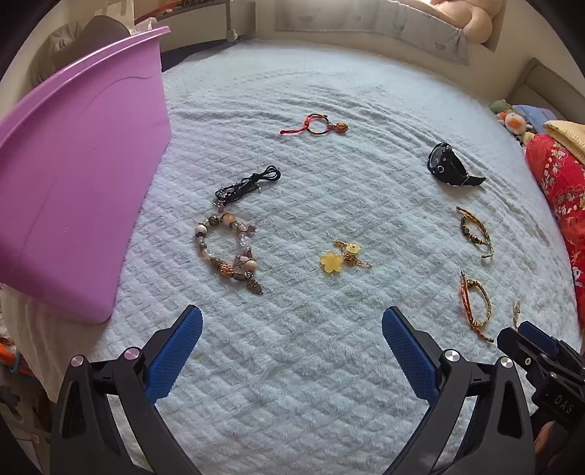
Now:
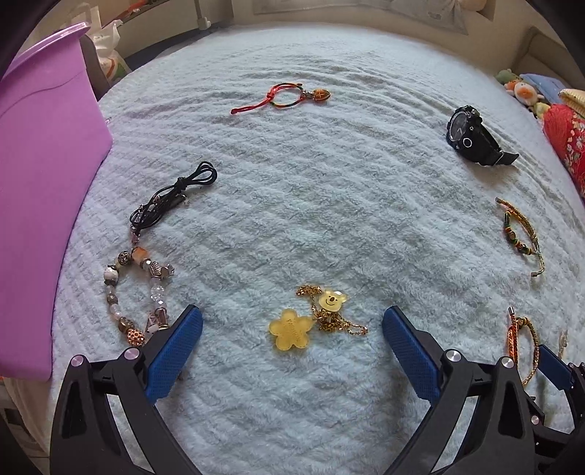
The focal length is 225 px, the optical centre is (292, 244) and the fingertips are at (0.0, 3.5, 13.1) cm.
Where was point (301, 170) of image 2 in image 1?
[332, 179]
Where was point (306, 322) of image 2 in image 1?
[340, 258]
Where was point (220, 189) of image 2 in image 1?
[282, 185]
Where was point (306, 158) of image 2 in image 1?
[335, 173]
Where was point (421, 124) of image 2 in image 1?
[410, 154]
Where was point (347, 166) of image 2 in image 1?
[359, 180]
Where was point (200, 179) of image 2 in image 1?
[268, 177]
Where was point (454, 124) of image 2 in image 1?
[434, 155]
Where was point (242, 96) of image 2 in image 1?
[284, 119]
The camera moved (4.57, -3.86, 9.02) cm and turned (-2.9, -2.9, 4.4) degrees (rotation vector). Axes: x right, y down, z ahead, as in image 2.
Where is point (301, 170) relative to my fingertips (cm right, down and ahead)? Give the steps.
Match in image 1: (332, 179)
Lens distortion: small
With the camera's turn undone = (332, 179) rotated by (2.9, 2.9, -4.4) degrees = (339, 162)
Shift in x = 339 − 301 = 38 px
Pixels from centre = 339 − 292 = 47 px
Depth = (focal length × move right − pixels from centre × move ahead) / shift = (225 × 4.57 − 47 × 9.02) / 38 = (1028.25 − 423.94) / 38 = 604.31 / 38 = 15.9 cm
Right of the camera ≈ 0.6 cm
Down from the camera ≈ -5.5 cm
Offset = (right, down, depth) − fingertips = (0.6, -5.5, 15.9) − (0.0, 3.5, 13.1) = (0.6, -9.0, 2.8) cm
Is that point where the fingertips would close? no
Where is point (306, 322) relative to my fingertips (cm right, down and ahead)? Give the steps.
Match in image 1: (340, 258)
Lens distortion: small
With the camera's turn undone = (340, 258) rotated by (2.9, 2.9, -4.4) degrees = (352, 243)
Shift in y = 243 − 322 = -79 px
Pixels from centre = 243 − 244 = -1 px
Depth = (focal length × move down − pixels from centre × move ahead) / shift = (225 × (-3.86) − (-1) × 9.02) / (-79) = (-868.5 − (-9.02)) / (-79) = -859.48 / (-79) = 10.9 cm
Right of the camera ≈ 0.7 cm
Down from the camera ≈ 4.0 cm
Offset = (right, down, depth) − fingertips = (0.7, 4.0, 10.9) − (0.0, 3.5, 13.1) = (0.7, 0.5, -2.2) cm
Is that point where the fingertips would close? yes
